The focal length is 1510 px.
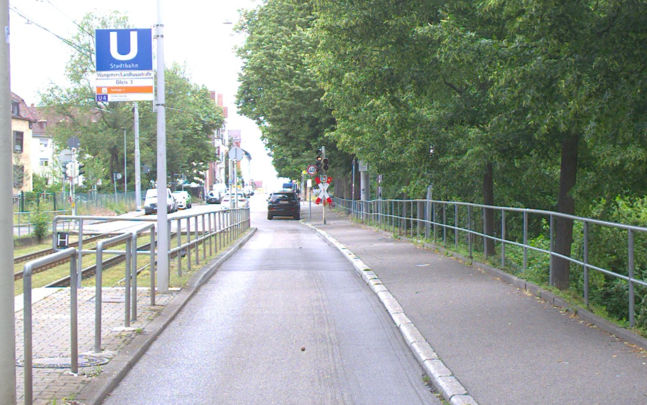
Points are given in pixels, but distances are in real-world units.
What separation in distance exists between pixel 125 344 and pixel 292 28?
51850 millimetres

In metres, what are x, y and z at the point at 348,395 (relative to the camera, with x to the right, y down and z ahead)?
(0.17, 1.38, 10.86)

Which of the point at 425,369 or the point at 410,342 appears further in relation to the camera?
the point at 410,342

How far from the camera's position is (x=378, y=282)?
72.2 ft

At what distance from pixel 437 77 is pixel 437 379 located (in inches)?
449

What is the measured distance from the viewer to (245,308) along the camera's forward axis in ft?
57.9

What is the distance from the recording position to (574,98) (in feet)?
44.9

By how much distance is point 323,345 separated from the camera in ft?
46.1

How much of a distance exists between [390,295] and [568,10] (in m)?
6.50

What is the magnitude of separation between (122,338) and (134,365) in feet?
6.16

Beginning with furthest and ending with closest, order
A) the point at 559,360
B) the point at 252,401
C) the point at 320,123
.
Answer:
the point at 320,123
the point at 559,360
the point at 252,401

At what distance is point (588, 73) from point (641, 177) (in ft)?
26.5

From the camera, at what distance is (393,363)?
42.4ft

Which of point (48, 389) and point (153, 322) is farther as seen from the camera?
point (153, 322)

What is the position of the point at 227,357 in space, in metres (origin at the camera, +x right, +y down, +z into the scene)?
(-0.83, 1.33, 13.04)

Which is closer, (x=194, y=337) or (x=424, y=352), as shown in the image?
(x=424, y=352)

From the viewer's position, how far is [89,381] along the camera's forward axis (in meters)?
10.9

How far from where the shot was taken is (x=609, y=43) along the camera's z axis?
46.3 feet

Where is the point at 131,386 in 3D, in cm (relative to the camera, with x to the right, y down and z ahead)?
(-142, 135, 1116)

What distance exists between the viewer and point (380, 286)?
21187mm

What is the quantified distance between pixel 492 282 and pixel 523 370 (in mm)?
8661

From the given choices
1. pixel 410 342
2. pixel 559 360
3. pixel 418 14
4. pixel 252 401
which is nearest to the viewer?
pixel 252 401

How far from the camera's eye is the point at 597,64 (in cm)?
1440
